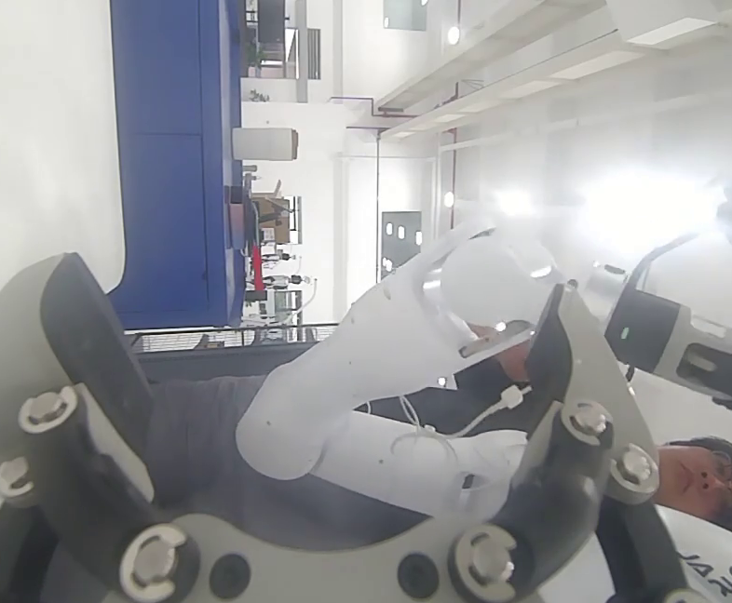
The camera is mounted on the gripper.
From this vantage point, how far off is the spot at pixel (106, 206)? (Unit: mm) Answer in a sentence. The distance between the lens and the spot at pixel (106, 206) is 533 mm.
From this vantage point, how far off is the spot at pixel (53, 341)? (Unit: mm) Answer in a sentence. The distance between the lens and the spot at pixel (53, 341) is 83 mm.
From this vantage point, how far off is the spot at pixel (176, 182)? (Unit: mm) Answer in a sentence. The distance between the lens and the spot at pixel (176, 182) is 667 mm.
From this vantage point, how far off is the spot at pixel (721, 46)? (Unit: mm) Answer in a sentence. The distance between the lens and the spot at pixel (721, 46) is 4450 mm.
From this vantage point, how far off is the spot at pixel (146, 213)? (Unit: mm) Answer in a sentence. The distance between the lens and the spot at pixel (146, 213) is 659 mm.
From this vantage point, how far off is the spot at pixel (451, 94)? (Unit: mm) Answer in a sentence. The distance between the lens and the spot at pixel (451, 94) is 7044 mm.
